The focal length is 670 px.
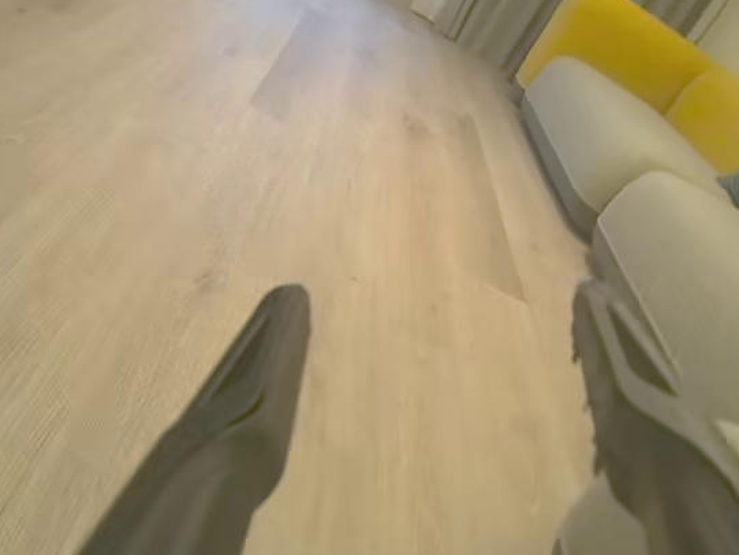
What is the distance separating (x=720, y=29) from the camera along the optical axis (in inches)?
133.91

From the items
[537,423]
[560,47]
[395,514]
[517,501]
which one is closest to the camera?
[395,514]

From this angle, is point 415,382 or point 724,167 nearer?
point 415,382

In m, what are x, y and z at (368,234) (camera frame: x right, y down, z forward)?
(-0.002, -0.088, 1.370)

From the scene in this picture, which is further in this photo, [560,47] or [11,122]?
[560,47]

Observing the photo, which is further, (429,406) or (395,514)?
(429,406)

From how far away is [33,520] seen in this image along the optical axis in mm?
651

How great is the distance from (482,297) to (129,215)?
699 mm

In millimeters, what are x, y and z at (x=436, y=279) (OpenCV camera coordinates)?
(136, 3, 1371)

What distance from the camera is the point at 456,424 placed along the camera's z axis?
40.87 inches

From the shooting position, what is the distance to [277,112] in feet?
5.364

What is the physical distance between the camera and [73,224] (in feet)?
3.216

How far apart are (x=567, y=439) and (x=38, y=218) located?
2.895 ft

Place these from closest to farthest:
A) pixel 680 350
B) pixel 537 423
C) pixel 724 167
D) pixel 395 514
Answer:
pixel 395 514, pixel 537 423, pixel 680 350, pixel 724 167

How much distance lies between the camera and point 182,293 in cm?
97.8

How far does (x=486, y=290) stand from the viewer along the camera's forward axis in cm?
144.6

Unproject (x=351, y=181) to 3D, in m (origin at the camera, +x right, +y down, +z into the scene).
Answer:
(-0.040, -0.220, 1.540)

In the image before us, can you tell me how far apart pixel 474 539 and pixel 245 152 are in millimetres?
871

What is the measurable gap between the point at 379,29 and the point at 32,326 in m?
2.405

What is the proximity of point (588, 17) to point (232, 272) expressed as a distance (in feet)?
7.851

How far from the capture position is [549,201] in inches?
85.17

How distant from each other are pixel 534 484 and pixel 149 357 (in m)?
0.575

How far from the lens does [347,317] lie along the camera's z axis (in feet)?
3.662
